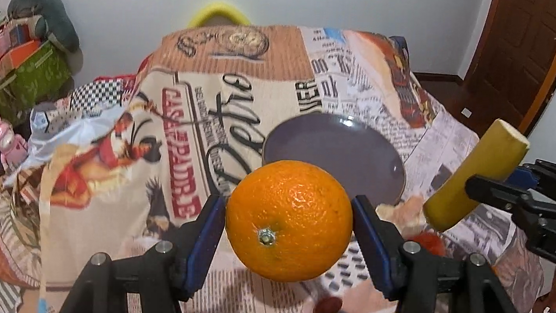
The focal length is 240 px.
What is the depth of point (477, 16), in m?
1.42
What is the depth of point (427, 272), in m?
0.06
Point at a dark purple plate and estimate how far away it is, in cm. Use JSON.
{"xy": [337, 143], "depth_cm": 35.0}
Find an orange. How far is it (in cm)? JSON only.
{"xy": [289, 219], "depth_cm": 9.6}
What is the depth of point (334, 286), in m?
0.20
